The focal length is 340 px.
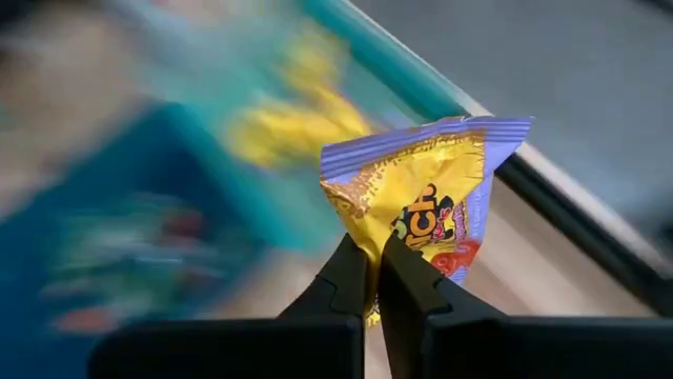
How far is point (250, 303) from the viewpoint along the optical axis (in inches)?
11.75

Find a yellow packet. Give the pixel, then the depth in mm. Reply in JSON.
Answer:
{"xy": [427, 205], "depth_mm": 109}

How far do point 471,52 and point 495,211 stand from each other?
0.524ft

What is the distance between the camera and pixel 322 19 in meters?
0.360

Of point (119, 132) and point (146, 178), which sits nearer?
point (146, 178)

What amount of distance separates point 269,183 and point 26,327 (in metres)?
0.264

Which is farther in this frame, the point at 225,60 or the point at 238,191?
the point at 225,60

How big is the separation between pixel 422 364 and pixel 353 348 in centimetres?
3.1

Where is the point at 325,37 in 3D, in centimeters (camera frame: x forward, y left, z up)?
(36.8, 1.9, 16.4)

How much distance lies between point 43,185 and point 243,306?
0.272 metres

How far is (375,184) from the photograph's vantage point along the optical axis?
0.328 ft

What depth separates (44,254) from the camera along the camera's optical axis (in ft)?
1.107

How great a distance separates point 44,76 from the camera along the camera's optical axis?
417 millimetres

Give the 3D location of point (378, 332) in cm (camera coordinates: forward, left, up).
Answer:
(27.8, -2.9, -11.6)

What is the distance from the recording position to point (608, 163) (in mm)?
286

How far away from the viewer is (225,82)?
373mm

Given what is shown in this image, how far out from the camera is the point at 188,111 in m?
0.367

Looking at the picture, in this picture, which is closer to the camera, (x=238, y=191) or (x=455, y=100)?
(x=455, y=100)
